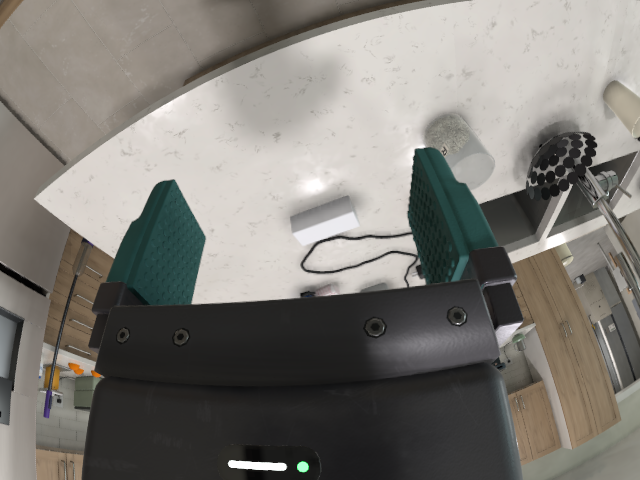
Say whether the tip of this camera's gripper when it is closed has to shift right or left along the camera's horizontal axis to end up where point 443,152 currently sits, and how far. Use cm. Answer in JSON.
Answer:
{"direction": "right", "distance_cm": 19.0}

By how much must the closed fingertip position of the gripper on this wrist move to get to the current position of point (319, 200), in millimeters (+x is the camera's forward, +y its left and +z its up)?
(451, -9, 55)

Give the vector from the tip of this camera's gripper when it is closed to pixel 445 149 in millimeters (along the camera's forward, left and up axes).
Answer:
(292, -191, 113)

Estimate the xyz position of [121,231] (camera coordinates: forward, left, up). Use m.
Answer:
(0.549, 0.397, 0.017)

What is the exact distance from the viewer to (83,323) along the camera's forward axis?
1.37m

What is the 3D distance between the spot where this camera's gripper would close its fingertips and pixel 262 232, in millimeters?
513

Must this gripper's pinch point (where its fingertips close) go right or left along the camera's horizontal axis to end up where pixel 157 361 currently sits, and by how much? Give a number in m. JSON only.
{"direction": "left", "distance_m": 0.027}

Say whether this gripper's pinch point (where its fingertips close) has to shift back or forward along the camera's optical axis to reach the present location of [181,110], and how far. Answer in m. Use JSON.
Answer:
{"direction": "forward", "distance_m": 0.248}

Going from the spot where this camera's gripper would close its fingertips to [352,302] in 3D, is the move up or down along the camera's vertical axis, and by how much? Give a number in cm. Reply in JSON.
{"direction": "down", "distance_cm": 3.1}

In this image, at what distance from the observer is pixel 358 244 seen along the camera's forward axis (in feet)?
2.38

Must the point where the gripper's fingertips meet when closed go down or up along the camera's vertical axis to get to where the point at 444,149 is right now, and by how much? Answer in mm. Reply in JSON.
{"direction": "up", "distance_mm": 114}

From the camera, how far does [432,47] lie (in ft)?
1.16

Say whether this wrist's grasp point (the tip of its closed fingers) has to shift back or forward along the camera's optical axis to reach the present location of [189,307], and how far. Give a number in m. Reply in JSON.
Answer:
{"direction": "back", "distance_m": 0.060}

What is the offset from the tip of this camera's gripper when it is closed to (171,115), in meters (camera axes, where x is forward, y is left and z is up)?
(0.251, 0.194, 0.153)

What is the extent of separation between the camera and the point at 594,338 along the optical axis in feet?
7.02

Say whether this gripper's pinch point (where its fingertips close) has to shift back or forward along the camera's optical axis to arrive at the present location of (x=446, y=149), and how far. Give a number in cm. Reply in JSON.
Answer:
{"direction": "forward", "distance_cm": 28.9}

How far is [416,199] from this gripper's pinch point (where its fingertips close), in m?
0.05
